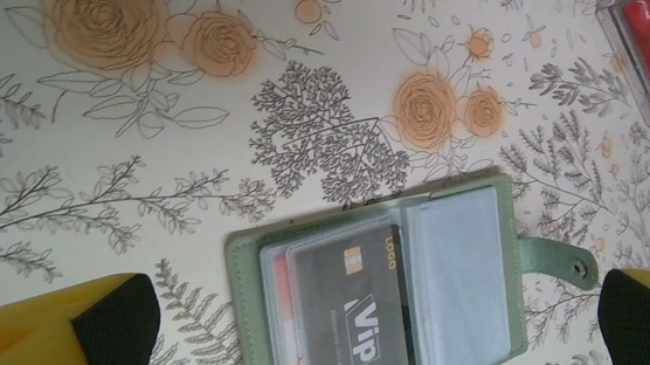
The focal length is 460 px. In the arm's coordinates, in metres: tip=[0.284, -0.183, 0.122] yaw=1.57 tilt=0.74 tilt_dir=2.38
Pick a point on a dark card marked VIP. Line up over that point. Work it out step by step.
Dark card marked VIP: pixel (353, 312)
Where the gripper would land: (234, 226)
Gap right in the picture ≈ 0.048 m
Gap up in the picture ≈ -0.040 m
Picture right, in the arm's axes = (cos(yaw), sin(yaw)) = (cos(1.57), sin(1.57)) = (0.001, 1.000)
Picture up, in the arm's axes = (-sin(yaw), cos(yaw)) = (-1.000, 0.001)
Move = gap right × picture right + gap up × picture up = 0.048 × (0.001, 1.000) + (-0.040) × (-1.000, 0.001) = (0.040, 0.048) m
Goal = tip + move = (0.284, -0.183) + (0.040, 0.048) = (0.324, -0.135) m
Distance to move = √(0.040² + 0.048²) = 0.062 m
Lined up before the move (within 0.02 m)? 0.062 ≥ 0.02, so no
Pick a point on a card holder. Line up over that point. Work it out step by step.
Card holder: pixel (458, 207)
Where the gripper would land: (234, 226)
Gap right in the picture ≈ 0.113 m
Gap up in the picture ≈ 0.001 m
Picture right, in the arm's axes = (cos(yaw), sin(yaw)) = (cos(1.57), sin(1.57)) = (0.001, 1.000)
Picture up, in the arm's axes = (-sin(yaw), cos(yaw)) = (-1.000, 0.001)
Move = gap right × picture right + gap up × picture up = 0.113 × (0.001, 1.000) + 0.001 × (-1.000, 0.001) = (-0.001, 0.113) m
Goal = tip + move = (0.284, -0.183) + (-0.001, 0.113) = (0.283, -0.070) m
Distance to move = √((-0.001)² + 0.113²) = 0.113 m
Lined up before the move (within 0.02 m)? 0.113 ≥ 0.02, so no
